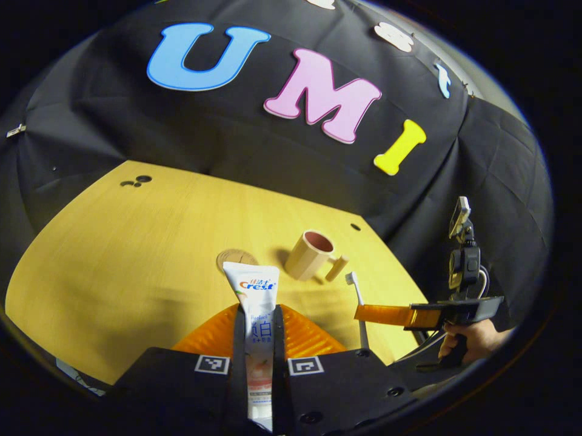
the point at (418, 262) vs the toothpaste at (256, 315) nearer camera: toothpaste at (256, 315)
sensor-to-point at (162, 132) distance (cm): 45.7
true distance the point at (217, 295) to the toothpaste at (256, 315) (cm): 21.8
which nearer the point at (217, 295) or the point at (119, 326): point at (119, 326)
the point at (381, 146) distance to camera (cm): 67.1
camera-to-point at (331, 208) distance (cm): 86.5
